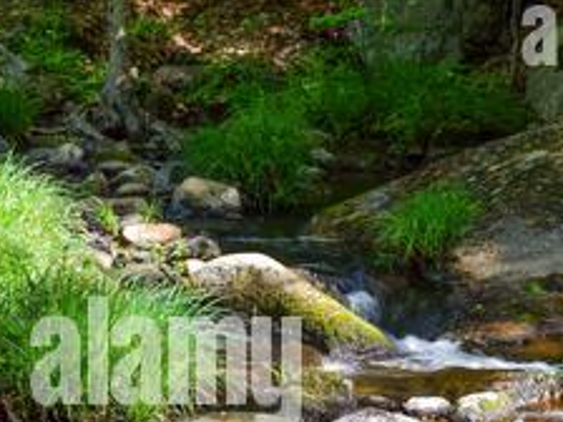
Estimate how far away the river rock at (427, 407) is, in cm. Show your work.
Opposite edges: (402, 407), (452, 407)
Actual span: about 26.5 cm
Apparent span = 452 - 402 = 50 px
Focal length: about 1430 px
Distance from the camera = focal length * actual span / apparent span = 1430 * 26.5 / 50 = 757.9 cm
